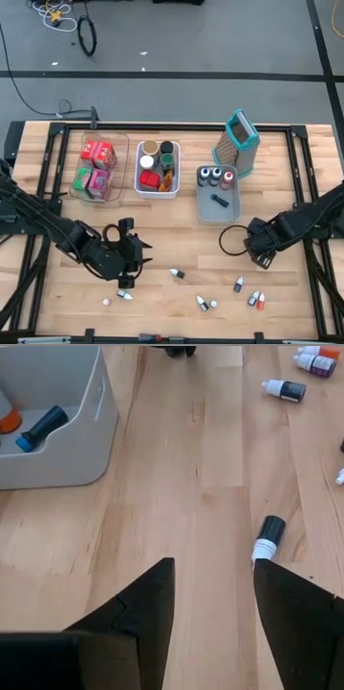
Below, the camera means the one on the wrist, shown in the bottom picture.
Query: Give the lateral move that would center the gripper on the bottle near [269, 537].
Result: 5.5cm to the right.
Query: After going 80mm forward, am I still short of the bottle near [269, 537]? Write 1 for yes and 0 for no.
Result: 1
